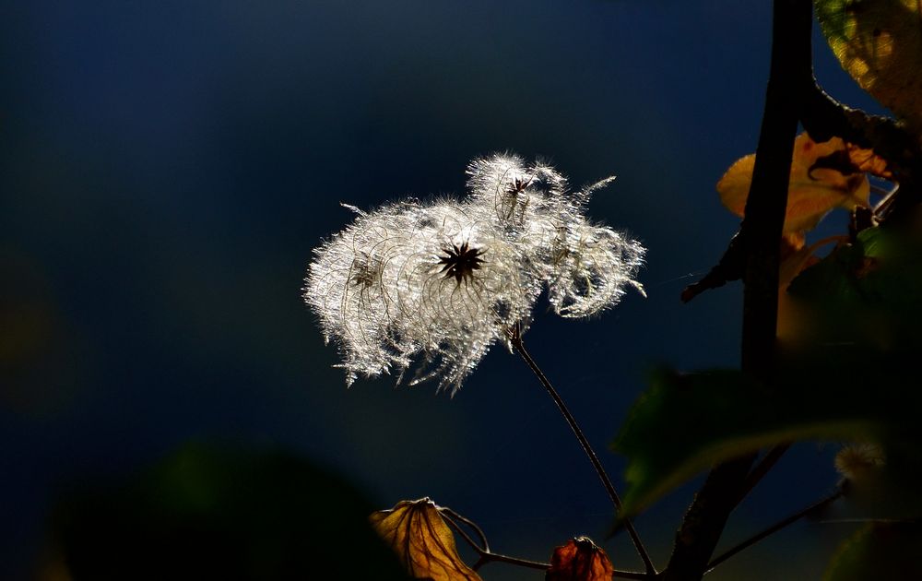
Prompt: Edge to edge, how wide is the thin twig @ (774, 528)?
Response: 0.2 cm.

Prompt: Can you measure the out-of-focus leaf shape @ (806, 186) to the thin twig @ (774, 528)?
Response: 11.0 cm.

